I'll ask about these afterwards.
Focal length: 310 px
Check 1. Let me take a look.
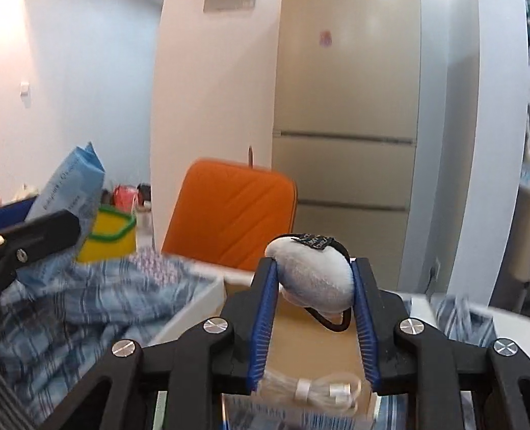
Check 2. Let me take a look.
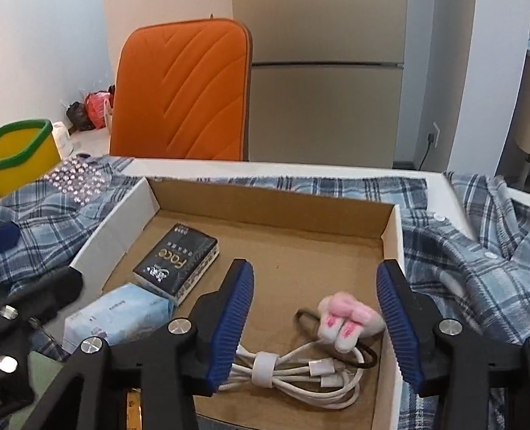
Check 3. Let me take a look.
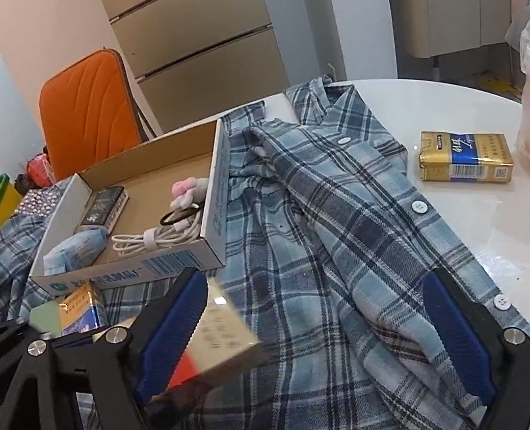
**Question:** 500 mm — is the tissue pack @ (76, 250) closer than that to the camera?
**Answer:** Yes.

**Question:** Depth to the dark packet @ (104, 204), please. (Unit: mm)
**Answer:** 346 mm.

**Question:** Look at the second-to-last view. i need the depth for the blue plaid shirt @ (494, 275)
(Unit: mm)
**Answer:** 176 mm.

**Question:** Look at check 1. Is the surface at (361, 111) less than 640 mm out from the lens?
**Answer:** No.

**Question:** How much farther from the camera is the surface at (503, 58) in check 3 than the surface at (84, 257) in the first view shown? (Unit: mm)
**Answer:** 863 mm.

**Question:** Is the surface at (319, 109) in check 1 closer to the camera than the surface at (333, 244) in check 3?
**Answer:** No.

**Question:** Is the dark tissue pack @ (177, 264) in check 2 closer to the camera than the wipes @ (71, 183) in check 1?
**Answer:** No.

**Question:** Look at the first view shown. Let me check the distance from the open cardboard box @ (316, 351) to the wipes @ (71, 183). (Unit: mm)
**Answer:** 331 mm.

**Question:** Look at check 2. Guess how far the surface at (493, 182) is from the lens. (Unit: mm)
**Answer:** 283 mm.

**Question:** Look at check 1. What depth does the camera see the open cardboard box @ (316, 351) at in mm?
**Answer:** 360 mm.

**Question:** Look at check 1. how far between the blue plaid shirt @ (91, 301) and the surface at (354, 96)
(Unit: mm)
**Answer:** 967 mm.

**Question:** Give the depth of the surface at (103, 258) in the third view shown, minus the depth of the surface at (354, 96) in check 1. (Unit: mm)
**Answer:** -661 mm.

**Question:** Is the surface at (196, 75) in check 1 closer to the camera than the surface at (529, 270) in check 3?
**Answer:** No.

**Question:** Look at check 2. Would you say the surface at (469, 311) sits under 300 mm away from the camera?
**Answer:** Yes.

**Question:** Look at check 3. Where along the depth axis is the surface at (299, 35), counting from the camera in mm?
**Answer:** 1414 mm.

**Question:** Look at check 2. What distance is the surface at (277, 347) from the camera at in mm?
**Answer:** 199 mm.

